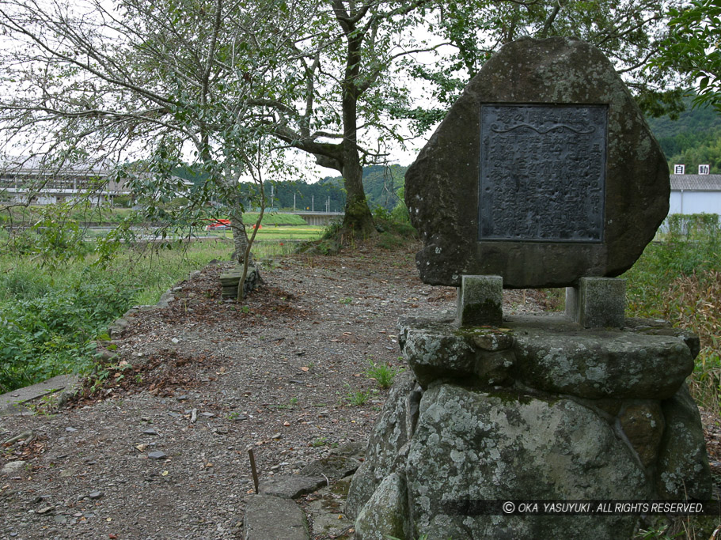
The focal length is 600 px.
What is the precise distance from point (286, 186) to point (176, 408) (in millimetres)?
5193

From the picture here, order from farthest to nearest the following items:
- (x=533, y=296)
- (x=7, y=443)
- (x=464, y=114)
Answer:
(x=533, y=296), (x=7, y=443), (x=464, y=114)

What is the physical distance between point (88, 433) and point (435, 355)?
10.3 ft

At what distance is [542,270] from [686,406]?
0.96 metres

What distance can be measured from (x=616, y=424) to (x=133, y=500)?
283 cm

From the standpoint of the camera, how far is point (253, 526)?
10.3 feet

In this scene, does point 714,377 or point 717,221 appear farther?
point 717,221

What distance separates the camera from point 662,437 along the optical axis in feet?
9.51

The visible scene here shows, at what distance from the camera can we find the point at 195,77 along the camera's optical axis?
340 inches

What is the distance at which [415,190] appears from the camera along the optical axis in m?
3.35

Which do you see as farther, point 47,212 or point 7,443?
point 47,212

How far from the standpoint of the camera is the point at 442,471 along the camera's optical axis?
277 centimetres

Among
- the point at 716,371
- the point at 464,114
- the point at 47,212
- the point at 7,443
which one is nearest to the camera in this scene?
the point at 464,114

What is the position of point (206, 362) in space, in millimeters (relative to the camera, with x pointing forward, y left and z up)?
(6473, 1662, -1002)

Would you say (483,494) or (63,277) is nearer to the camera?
(483,494)

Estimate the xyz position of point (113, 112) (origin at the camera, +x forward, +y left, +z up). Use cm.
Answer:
(871, 361, 230)

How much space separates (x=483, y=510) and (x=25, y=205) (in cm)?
735

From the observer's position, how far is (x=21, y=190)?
8.01 m

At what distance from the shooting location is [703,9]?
3251 mm

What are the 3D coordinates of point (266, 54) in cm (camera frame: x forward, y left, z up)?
(784, 123, 282)

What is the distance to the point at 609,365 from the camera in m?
2.80

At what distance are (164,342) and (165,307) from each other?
1781mm

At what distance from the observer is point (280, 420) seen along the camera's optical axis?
508 centimetres
